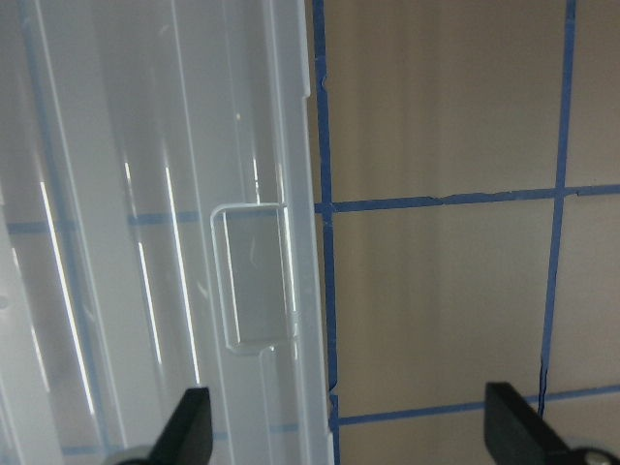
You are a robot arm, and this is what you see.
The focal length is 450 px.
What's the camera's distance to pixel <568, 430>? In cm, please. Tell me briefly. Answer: It's roughly 53.7 cm from the lens.
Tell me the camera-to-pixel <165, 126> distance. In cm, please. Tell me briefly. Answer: 40.0 cm or so.
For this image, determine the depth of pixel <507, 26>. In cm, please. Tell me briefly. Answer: I'd estimate 41.3 cm.
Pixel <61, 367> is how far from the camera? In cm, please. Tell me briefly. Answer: Depth: 44.4 cm.
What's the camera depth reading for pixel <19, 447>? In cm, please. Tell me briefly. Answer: About 45.9 cm.
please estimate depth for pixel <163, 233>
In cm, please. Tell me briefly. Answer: Somewhere near 42.3 cm.
